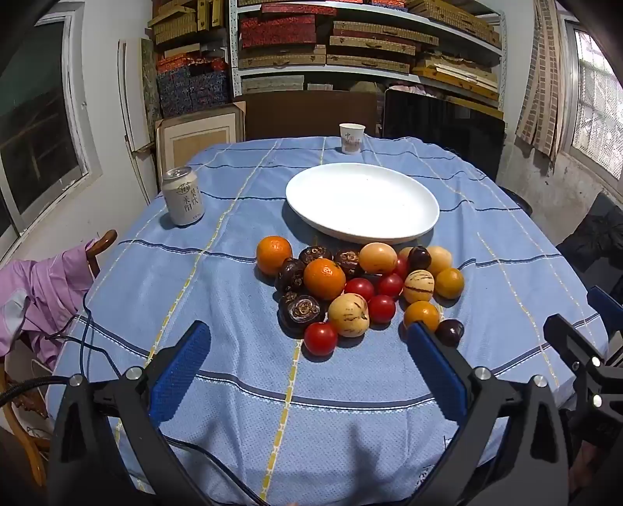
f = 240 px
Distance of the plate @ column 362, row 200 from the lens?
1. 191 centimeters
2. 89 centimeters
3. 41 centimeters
3
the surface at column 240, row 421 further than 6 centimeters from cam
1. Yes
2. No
1
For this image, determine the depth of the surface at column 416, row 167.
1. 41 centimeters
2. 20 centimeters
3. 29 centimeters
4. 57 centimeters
4
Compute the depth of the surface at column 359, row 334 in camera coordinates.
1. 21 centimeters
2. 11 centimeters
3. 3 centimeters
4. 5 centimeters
1
